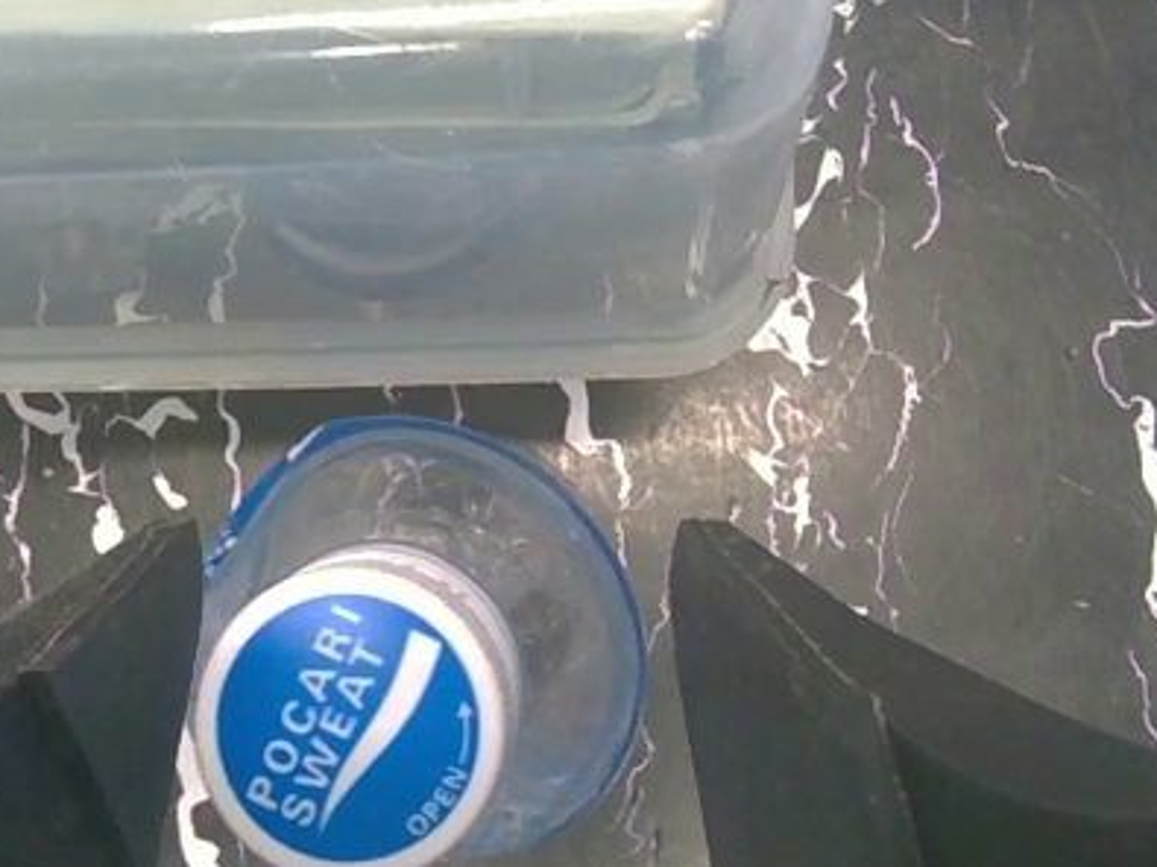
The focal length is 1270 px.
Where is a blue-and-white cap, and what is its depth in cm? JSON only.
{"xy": [358, 683], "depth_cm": 11.7}
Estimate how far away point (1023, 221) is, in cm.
32.8
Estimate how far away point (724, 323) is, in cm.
21.3
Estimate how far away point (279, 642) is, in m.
0.118
